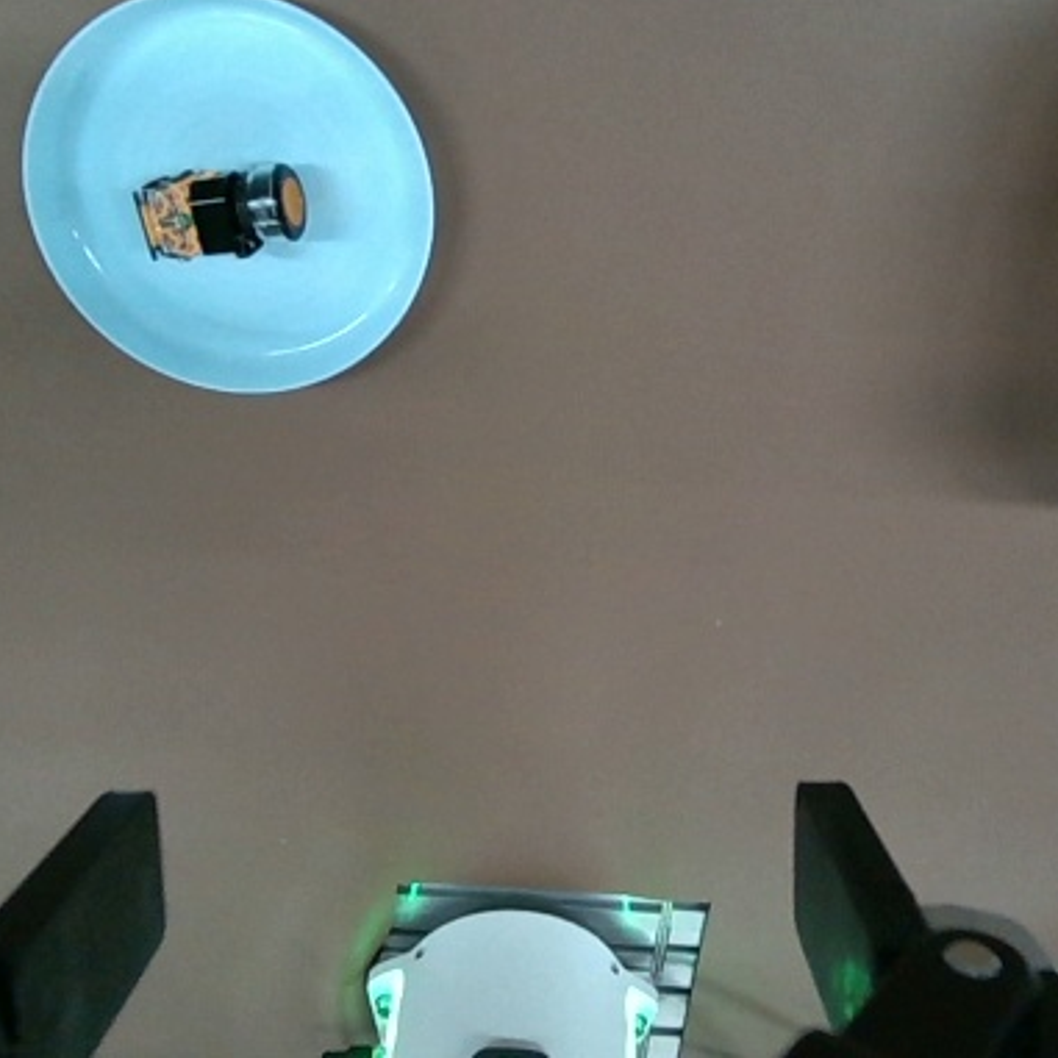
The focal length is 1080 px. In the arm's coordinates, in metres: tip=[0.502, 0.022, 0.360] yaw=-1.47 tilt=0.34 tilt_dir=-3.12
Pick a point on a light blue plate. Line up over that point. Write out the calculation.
Light blue plate: at (184, 79)
Going straight down, the gripper lands at: (549, 210)
Offset right in the picture ≈ -0.163 m
Offset up in the picture ≈ 0.062 m
Picture right, in the arm's axes = (cos(yaw), sin(yaw)) = (cos(-1.47), sin(-1.47)) = (0.101, -0.995)
Picture up, in the arm's axes = (-sin(yaw), cos(yaw)) = (0.995, 0.101)
Move = offset right × picture right + offset up × picture up = -0.163 × (0.101, -0.995) + 0.062 × (0.995, 0.101) = (0.045, 0.168) m
Goal = tip + move = (0.502, 0.022) + (0.045, 0.168) = (0.547, 0.190) m
Length of the move = √(0.045² + 0.168²) = 0.174 m
Already lined up (within 0.02 m)? 0.174 ≥ 0.02, so no
